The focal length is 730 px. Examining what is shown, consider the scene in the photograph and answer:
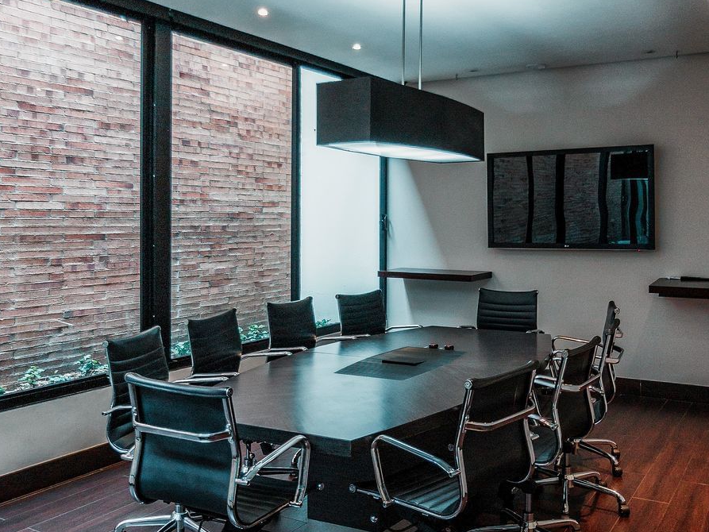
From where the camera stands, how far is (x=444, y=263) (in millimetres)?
8063

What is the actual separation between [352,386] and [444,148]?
1.67 meters

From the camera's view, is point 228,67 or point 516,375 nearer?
point 516,375

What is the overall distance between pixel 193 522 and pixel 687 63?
584 centimetres

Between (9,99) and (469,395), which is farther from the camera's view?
(9,99)

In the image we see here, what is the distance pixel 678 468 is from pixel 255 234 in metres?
3.72

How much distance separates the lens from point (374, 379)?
381cm

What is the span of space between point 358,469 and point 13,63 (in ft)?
10.2

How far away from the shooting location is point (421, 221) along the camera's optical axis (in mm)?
8171

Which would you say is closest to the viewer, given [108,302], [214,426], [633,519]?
[214,426]

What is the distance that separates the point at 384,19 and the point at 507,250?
3.04 m

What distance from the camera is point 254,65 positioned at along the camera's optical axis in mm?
6266

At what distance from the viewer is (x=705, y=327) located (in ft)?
22.0

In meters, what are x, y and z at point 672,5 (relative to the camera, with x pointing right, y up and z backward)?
(2.25, 1.84, -5.21)

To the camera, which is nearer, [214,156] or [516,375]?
[516,375]

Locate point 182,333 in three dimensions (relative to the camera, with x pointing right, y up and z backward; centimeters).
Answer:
(-132, -52, -556)

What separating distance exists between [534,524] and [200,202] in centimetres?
347

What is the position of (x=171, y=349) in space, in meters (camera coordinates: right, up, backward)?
(-1.38, -0.63, -5.45)

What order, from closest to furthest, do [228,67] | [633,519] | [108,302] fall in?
[633,519]
[108,302]
[228,67]

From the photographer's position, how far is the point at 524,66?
7205 mm

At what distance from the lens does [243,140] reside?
242 inches

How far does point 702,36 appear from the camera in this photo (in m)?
6.05

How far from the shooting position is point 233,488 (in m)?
2.60
